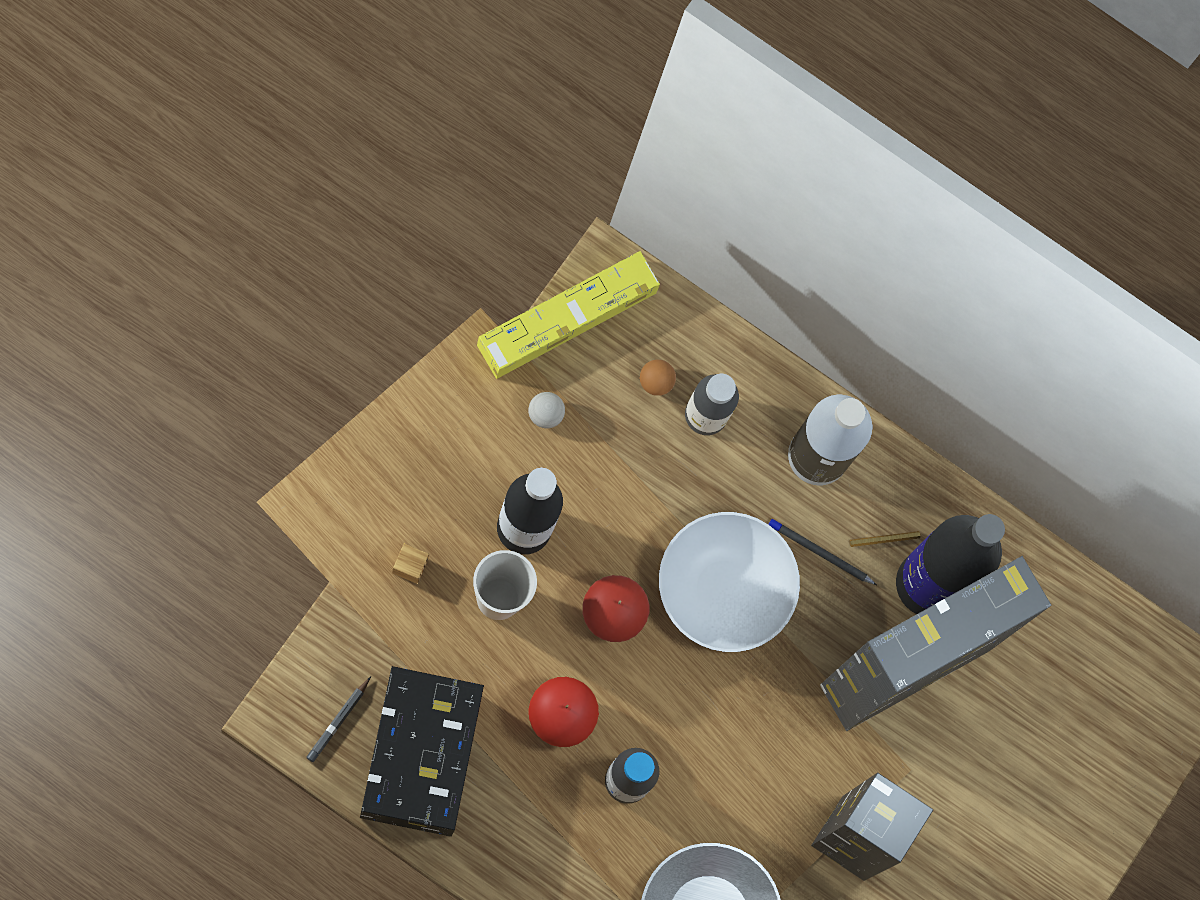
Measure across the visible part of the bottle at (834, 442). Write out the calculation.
Physical size ≈ 6.5 cm
Edge pixels: (805, 420), (854, 458)
Apparent size = √((854 − 805)² + (458 − 420)²) = 62 px
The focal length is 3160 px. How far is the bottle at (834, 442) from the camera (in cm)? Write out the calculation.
Distance from the camera = focal length × physical size ÷ apparent size = 3160 × 6.5 ÷ 62 = 331.3 cm
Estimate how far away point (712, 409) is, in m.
3.382
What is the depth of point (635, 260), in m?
3.469
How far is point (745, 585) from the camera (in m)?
3.436
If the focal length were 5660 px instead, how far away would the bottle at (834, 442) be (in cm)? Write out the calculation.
Distance from the camera = focal length × physical size ÷ apparent size = 5660 × 6.5 ÷ 62 = 593.4 cm
